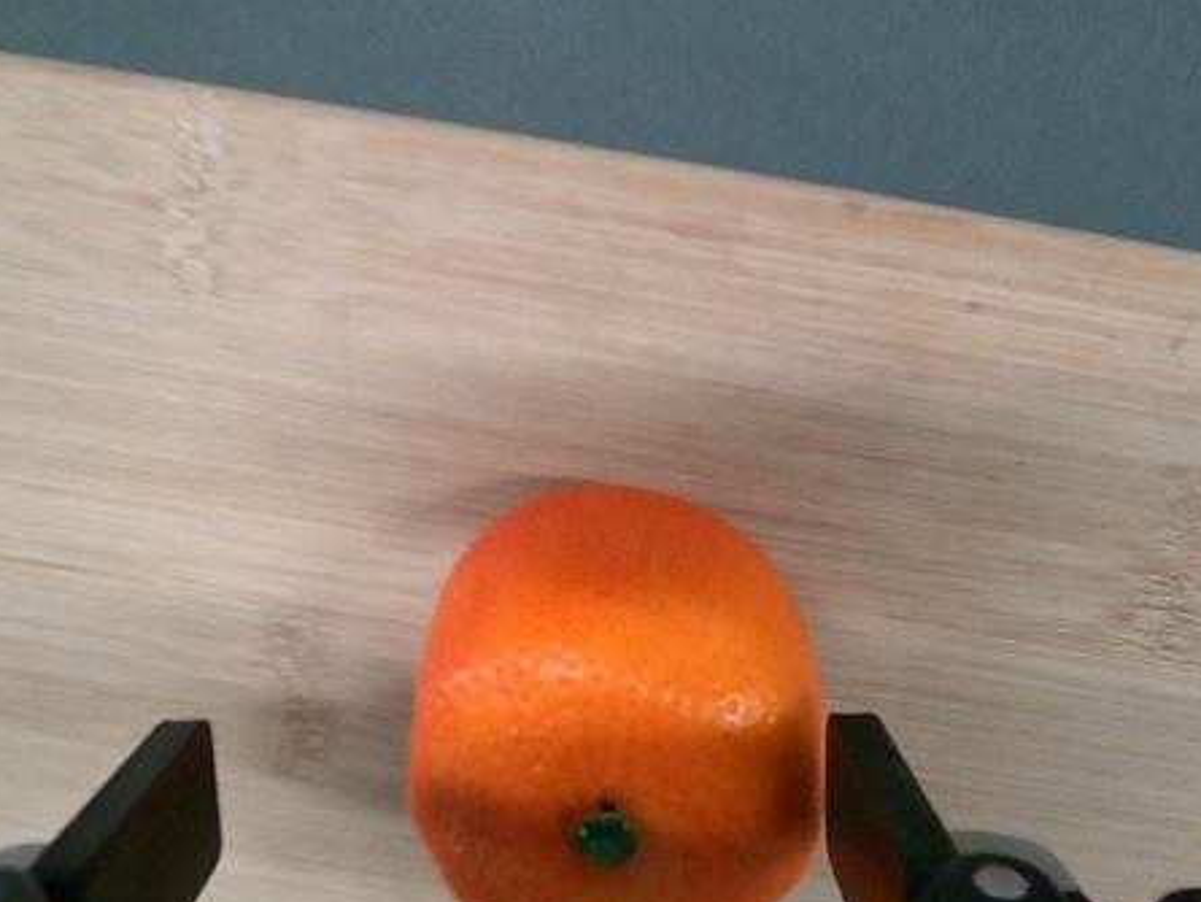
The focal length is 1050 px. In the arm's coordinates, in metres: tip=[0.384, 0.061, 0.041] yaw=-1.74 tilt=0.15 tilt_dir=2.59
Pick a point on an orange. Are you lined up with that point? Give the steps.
Orange: pixel (616, 744)
Going straight down, the gripper lands at: (525, 785)
Gap right in the image ≈ 0.015 m
Gap up in the image ≈ 0.020 m
Image right, in the arm's axes = (cos(yaw), sin(yaw)) = (cos(-1.74), sin(-1.74)) = (-0.168, -0.986)
Image up, in the arm's axes = (-sin(yaw), cos(yaw)) = (0.986, -0.168)
Move = gap right * image right + gap up * image up = 0.015 * (-0.168, -0.986) + 0.020 * (0.986, -0.168) = (0.017, -0.018) m
New position = tip + move = (0.384, 0.061) + (0.017, -0.018) = (0.401, 0.043) m
Distance to move = sqrt(0.017^2 + (-0.018)^2) = 0.025 m
Lined up (within 0.02 m)? 0.025 >= 0.02, so no
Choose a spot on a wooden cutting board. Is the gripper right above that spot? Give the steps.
Wooden cutting board: pixel (136, 390)
Going straight down, the gripper lands at: (525, 785)
Gap right in the image ≈ -0.073 m
Gap up in the image ≈ 0.057 m
Image right, in the arm's axes = (cos(yaw), sin(yaw)) = (cos(-1.74), sin(-1.74)) = (-0.168, -0.986)
Image up, in the arm's axes = (-sin(yaw), cos(yaw)) = (0.986, -0.168)
Move = gap right * image right + gap up * image up = -0.073 * (-0.168, -0.986) + 0.057 * (0.986, -0.168) = (0.068, 0.062) m
New position = tip + move = (0.384, 0.061) + (0.068, 0.062) = (0.452, 0.123) m
Distance to move = sqrt(0.068^2 + 0.062^2) = 0.092 m
Lined up (within 0.02 m)? 0.092 >= 0.02, so no
